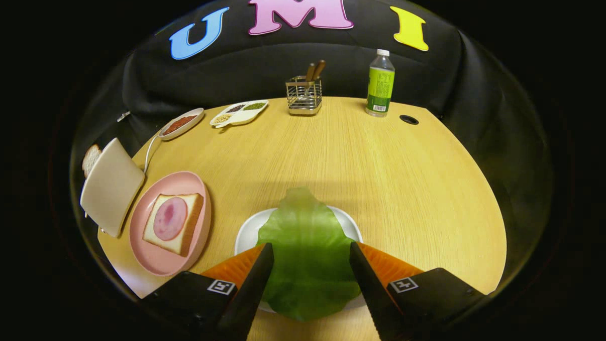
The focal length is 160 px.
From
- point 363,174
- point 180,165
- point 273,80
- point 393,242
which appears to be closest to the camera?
point 393,242

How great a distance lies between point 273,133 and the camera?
0.353 meters

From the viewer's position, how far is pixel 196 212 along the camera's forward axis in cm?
19.0

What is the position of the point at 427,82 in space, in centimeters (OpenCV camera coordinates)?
(48.9, -42.6, 42.3)

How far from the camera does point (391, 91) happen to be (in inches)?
12.37

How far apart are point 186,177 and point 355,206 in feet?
0.912

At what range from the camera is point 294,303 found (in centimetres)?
10.1

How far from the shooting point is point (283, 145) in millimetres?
313

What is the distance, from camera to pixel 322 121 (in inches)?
14.61

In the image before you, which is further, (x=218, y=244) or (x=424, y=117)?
(x=424, y=117)

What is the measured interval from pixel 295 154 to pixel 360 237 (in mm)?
189

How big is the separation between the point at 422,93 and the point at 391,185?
1.962ft

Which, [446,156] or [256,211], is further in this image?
[446,156]

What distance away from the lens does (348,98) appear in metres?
0.492

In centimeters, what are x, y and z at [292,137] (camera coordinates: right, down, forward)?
(-2.3, -7.9, 33.2)

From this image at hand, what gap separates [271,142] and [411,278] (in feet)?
1.070

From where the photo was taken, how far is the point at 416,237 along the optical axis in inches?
5.84

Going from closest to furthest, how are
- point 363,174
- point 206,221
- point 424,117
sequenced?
point 206,221, point 363,174, point 424,117

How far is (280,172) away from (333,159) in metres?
0.088

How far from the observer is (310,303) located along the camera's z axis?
0.100m

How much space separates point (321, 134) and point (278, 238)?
24.9 cm

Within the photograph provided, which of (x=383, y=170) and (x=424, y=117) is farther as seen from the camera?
(x=424, y=117)

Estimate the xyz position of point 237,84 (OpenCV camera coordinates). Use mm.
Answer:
(-268, -400, 540)
